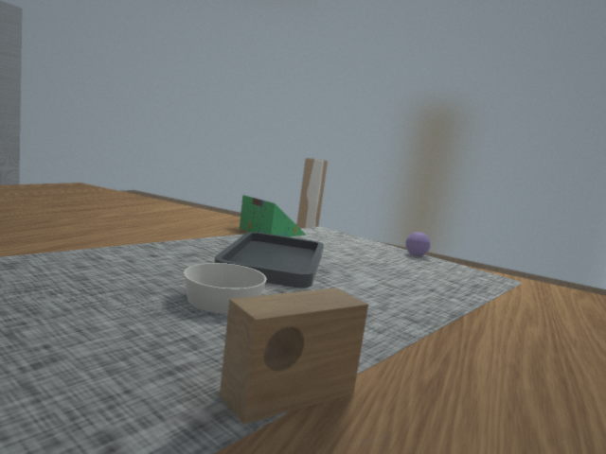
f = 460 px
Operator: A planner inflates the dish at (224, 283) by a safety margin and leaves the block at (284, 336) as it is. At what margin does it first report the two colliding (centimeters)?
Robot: 9.3
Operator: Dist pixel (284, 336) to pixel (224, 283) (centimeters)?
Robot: 17.1
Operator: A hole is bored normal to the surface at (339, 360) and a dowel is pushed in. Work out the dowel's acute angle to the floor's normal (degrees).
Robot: 90
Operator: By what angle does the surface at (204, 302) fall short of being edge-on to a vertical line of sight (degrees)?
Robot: 13
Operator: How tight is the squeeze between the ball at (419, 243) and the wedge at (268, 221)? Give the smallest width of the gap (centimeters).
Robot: 14.6
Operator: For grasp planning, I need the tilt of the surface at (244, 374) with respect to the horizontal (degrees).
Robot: 89
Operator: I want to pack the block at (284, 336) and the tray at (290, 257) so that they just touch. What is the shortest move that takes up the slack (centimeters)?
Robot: 15.7
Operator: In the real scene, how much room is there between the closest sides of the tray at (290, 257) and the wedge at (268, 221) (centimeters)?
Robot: 3.3
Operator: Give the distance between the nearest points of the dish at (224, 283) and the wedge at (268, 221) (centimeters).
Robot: 22.4
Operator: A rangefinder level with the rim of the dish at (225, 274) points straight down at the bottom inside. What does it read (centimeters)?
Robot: 2.0
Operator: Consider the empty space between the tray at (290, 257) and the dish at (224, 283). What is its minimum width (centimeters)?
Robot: 3.1
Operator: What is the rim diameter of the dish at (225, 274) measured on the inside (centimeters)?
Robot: 6.4
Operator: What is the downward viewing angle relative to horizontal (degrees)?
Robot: 11
